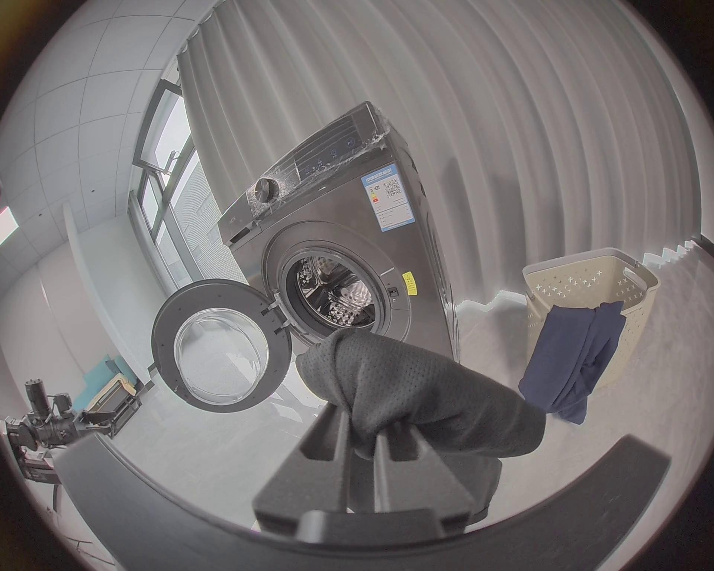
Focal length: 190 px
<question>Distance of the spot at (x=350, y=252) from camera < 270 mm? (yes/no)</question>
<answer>No.</answer>
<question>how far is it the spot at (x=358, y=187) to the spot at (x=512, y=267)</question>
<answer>891 mm.</answer>
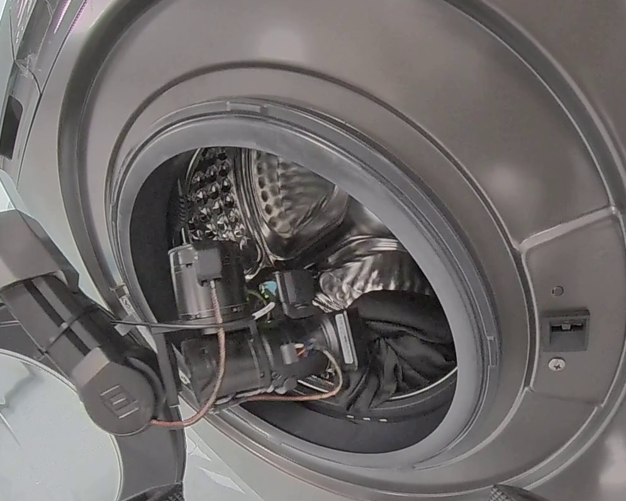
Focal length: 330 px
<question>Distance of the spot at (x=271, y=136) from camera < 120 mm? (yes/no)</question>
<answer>No.</answer>
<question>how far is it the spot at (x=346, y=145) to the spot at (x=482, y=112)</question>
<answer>55 mm.</answer>
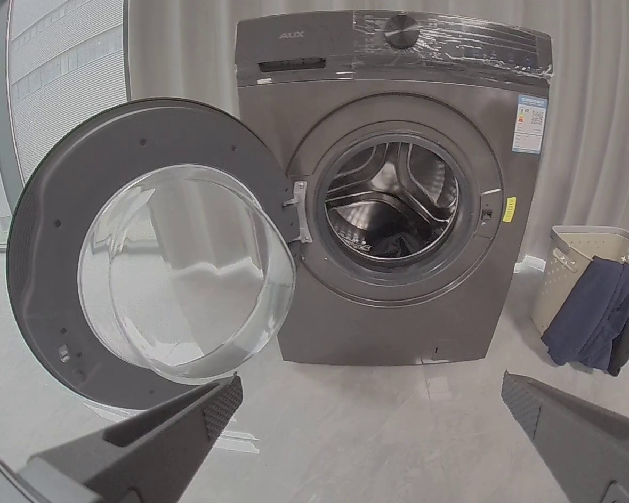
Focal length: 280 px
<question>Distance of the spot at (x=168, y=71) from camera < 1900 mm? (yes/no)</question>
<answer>Yes.</answer>
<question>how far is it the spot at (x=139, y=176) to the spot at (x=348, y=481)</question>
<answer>655 mm.</answer>
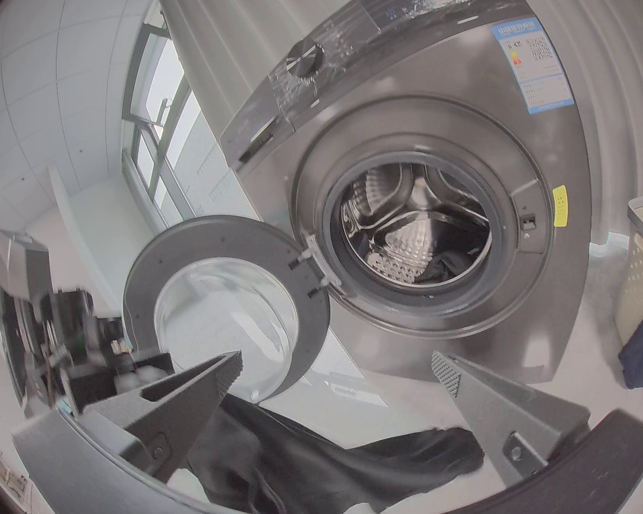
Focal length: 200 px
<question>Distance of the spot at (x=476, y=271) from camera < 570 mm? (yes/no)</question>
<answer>Yes.</answer>
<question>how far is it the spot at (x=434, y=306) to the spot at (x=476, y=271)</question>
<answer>105 mm.</answer>
